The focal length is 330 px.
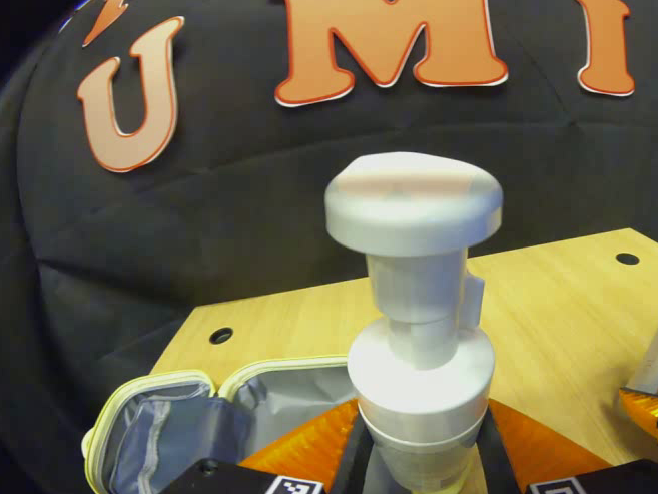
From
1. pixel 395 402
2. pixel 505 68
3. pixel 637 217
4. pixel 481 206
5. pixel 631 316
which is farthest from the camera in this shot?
pixel 637 217

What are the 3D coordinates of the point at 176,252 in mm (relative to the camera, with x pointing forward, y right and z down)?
(657, -343, 5)

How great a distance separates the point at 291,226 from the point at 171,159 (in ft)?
0.94

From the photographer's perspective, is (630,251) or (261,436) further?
(630,251)

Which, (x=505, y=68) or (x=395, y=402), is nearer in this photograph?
(x=395, y=402)

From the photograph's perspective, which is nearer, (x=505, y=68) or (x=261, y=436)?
(x=261, y=436)

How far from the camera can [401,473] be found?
0.372 feet

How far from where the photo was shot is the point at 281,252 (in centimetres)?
64.7

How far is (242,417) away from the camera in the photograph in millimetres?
343

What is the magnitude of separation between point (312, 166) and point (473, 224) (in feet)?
1.68

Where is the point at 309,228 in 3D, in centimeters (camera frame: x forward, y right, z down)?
(61.4, -3.7, -3.9)

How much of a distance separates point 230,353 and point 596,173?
84.2cm

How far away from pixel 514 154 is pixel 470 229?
0.58 meters

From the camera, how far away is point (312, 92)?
0.46 m

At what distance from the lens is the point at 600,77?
14.33 inches

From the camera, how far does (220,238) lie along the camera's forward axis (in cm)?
63.2

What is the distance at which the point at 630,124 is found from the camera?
38.6cm

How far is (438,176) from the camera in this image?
0.07 m

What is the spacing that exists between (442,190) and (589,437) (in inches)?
13.25

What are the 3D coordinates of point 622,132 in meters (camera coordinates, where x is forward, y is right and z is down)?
(0.405, 0.557, -0.292)

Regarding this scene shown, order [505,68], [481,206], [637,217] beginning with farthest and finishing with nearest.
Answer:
1. [637,217]
2. [505,68]
3. [481,206]

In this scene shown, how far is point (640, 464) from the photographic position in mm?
34

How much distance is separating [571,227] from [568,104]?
0.33 meters
